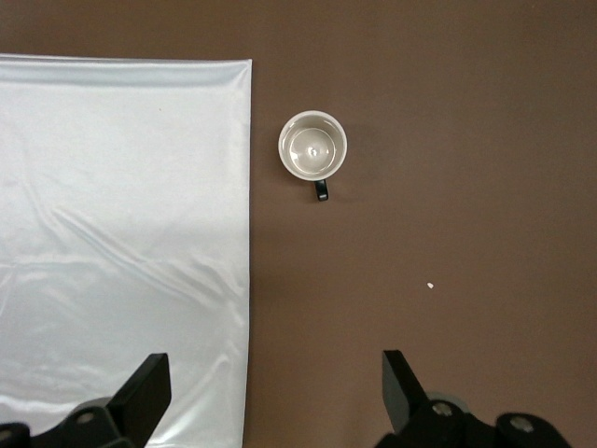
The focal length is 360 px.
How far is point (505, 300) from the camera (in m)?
0.596
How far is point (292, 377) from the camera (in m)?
0.628
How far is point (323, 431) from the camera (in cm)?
63.7
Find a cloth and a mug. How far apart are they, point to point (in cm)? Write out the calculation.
Cloth: pixel (125, 153), depth: about 59.8 cm
Mug: pixel (312, 144), depth: about 58.0 cm
Gap in the image plane: about 31.0 cm
Depth gap = 59.8 - 58.0 = 1.8 cm
Straight-line distance = sqrt(gap in the image plane^2 + depth gap^2) = sqrt(31.0^2 + 1.8^2) = 31.1 cm
